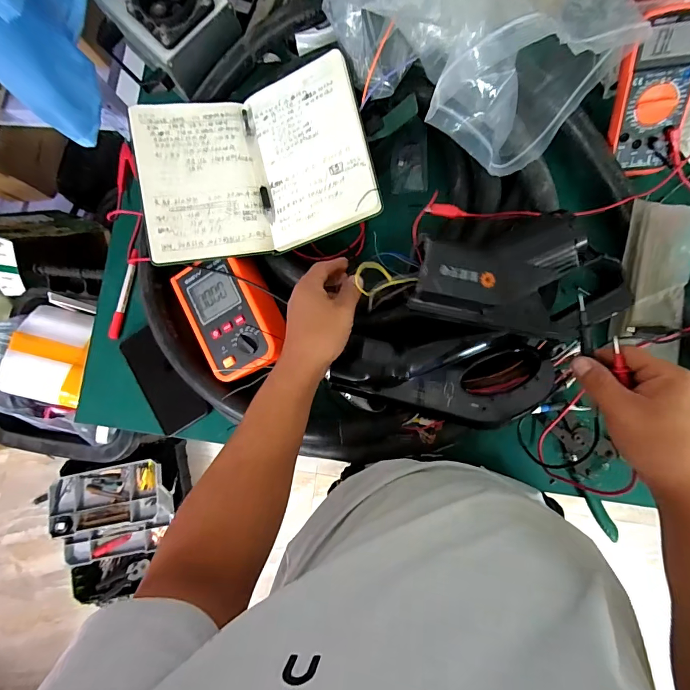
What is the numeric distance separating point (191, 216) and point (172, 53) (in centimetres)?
23.1

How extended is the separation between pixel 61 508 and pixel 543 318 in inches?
59.23

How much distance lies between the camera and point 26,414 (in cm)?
91.6

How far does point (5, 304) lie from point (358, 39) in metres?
1.167

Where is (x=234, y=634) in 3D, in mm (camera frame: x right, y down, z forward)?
(-58, 151, 199)

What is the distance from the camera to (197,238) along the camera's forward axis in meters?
0.457

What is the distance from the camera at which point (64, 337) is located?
0.999 metres

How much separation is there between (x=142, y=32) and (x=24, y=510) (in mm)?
1650

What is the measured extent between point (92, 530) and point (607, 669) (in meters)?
1.473

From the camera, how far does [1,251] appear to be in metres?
0.940

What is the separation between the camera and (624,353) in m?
0.323

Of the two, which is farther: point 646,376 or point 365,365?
point 365,365

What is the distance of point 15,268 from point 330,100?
0.962 m

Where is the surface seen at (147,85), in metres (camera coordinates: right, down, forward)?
(-0.278, -0.364, 0.535)

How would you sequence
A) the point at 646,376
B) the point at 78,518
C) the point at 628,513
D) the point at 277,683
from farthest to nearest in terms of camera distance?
the point at 78,518, the point at 628,513, the point at 646,376, the point at 277,683

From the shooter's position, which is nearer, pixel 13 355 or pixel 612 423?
pixel 612 423

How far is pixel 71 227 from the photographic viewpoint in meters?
1.072

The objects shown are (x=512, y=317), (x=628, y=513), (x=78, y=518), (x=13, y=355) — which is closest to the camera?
(x=512, y=317)

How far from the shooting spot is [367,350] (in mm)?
505

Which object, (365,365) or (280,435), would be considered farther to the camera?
(365,365)

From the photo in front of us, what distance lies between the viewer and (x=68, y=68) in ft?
1.761

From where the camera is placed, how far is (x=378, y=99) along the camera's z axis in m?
0.465

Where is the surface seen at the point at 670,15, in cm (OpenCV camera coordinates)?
(35.8, -36.3, 41.8)
